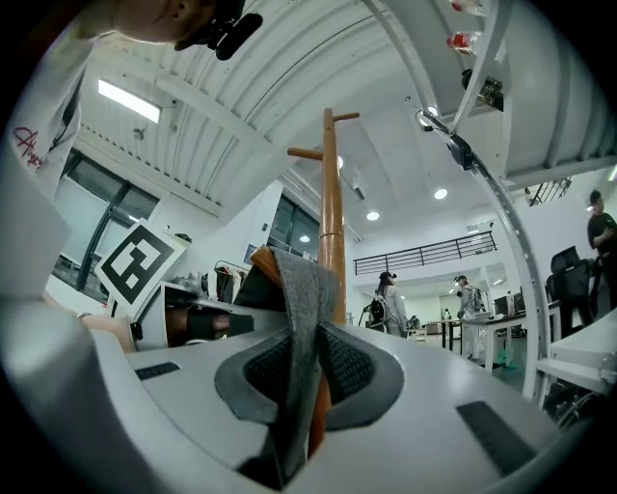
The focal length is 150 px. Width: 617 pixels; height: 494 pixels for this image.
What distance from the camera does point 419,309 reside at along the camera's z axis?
455.2 cm

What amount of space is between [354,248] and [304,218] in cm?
289.0

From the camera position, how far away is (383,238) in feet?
18.765

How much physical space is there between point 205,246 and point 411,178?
18.283ft

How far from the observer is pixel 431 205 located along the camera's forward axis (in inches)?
165.84

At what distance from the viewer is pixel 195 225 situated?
7.726 feet

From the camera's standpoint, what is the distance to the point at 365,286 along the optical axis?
555.9cm

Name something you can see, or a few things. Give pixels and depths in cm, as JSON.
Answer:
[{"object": "strap", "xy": [305, 309], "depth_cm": 9.6}, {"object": "pole", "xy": [333, 212], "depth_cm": 17.7}]

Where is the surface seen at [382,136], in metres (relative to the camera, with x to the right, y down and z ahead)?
(1.737, -2.678, 2.771)

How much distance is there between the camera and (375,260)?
5.598 meters

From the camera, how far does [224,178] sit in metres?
2.035

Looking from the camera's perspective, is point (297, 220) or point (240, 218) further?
point (297, 220)

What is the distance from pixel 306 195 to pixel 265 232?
2081mm

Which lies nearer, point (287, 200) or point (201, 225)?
point (201, 225)

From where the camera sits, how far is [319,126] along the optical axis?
110.6cm

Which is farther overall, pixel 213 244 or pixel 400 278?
pixel 400 278

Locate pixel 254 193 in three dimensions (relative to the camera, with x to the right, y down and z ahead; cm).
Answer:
(-81.8, -80.2, 198.3)

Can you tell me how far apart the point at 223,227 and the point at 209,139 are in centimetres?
174.8
